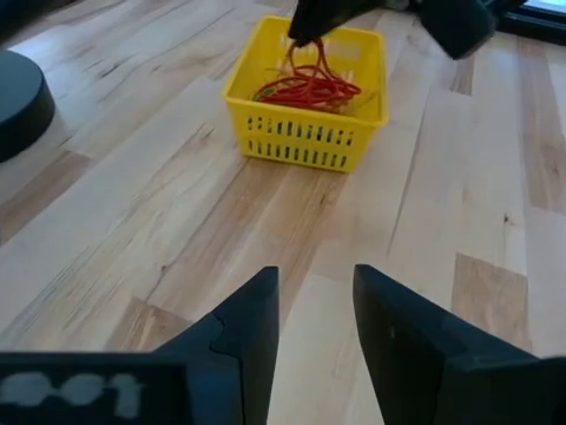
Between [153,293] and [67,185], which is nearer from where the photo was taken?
[153,293]

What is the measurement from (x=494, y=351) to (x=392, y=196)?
0.235 metres

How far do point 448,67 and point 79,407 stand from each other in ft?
1.644

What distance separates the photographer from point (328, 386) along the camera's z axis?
190 millimetres

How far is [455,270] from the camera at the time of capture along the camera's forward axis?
246 millimetres

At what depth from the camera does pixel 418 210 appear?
281mm

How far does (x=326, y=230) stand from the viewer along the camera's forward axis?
260mm

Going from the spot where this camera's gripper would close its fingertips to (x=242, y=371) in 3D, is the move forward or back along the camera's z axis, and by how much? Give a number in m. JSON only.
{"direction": "back", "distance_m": 0.055}

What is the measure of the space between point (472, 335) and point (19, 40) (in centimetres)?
49.6

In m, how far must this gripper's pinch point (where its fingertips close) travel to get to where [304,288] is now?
0.121

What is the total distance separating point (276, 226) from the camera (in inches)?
10.22

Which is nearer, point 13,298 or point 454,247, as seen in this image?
point 13,298

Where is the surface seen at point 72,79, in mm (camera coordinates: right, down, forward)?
(-198, -125, 359)

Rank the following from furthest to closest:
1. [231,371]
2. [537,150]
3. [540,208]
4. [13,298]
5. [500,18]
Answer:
[500,18]
[537,150]
[540,208]
[13,298]
[231,371]

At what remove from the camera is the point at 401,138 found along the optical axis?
0.341 m

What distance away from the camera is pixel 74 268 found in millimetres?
223

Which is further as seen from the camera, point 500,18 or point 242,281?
point 500,18

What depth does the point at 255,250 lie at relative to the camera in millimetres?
244

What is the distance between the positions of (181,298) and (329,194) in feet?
0.429

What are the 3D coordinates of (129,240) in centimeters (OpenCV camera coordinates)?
(-9.7, 1.7, 24.1)

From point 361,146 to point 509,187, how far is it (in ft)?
0.451

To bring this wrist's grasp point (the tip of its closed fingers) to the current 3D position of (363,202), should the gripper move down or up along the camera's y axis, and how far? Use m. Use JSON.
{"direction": "up", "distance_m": 0.028}

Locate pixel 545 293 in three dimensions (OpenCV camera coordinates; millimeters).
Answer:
(168, 52, 240)

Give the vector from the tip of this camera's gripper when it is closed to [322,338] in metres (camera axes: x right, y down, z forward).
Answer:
(0.011, 0.048, 0.098)

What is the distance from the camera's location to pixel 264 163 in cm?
30.1

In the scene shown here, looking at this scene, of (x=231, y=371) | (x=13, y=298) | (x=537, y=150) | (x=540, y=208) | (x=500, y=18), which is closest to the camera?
(x=231, y=371)

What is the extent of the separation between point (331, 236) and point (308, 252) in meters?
0.022
